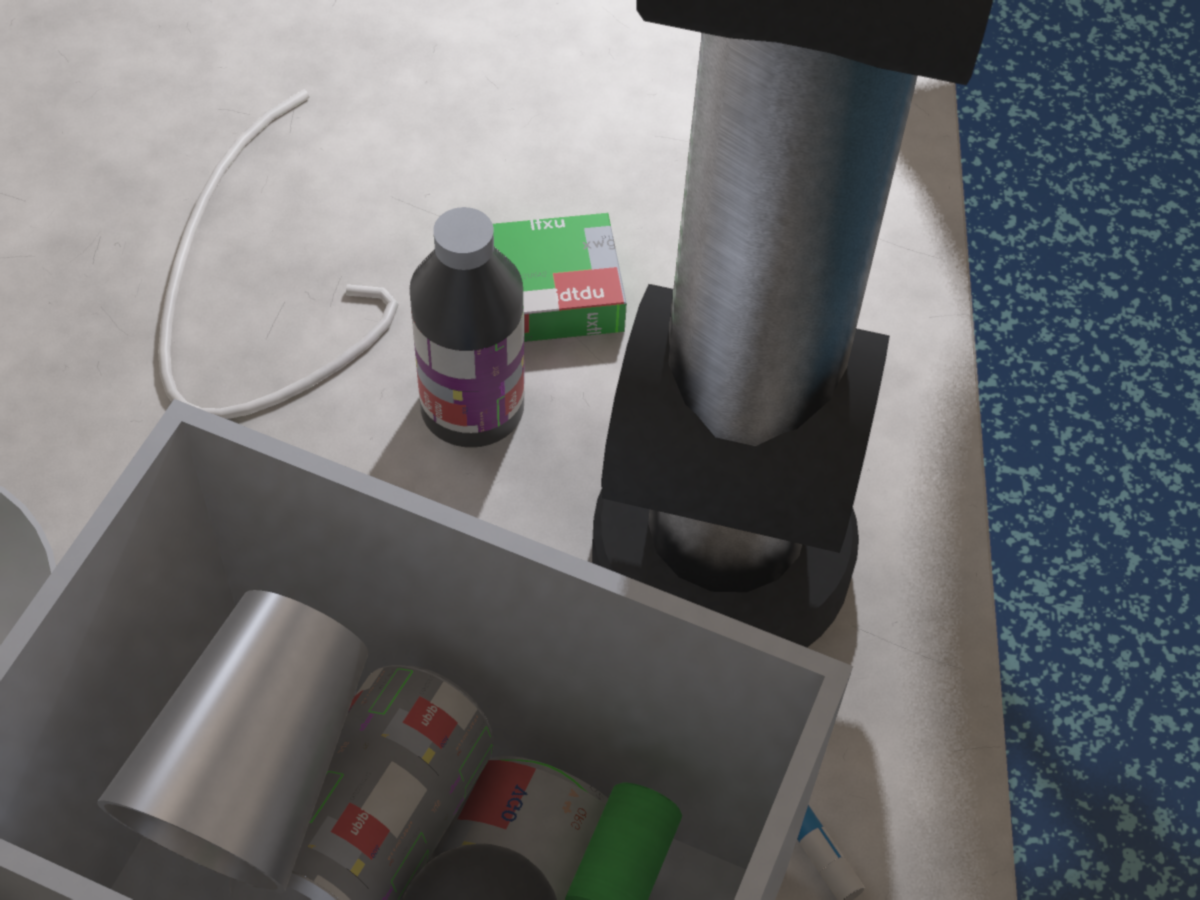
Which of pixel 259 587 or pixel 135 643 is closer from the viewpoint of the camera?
pixel 135 643

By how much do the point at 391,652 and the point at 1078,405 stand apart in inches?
51.29

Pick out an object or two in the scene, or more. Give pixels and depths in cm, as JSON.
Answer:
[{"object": "bottle", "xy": [468, 333], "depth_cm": 91.3}]

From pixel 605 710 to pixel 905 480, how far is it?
0.284 m

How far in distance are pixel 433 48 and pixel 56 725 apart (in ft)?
1.942

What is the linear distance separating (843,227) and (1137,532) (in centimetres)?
129.2

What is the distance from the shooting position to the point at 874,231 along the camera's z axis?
0.719 m

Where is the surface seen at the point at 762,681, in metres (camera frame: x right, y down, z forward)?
(0.064, 0.092, 0.708)

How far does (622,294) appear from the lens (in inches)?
40.49

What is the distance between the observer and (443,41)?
46.37 inches

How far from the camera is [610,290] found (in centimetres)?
103.0

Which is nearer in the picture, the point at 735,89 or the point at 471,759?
the point at 735,89

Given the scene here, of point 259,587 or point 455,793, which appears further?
point 259,587

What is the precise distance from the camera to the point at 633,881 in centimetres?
75.7

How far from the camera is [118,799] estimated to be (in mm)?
661

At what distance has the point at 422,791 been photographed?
0.752m

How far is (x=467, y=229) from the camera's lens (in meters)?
0.891

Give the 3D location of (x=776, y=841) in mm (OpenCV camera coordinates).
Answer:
(64, 142, 646)
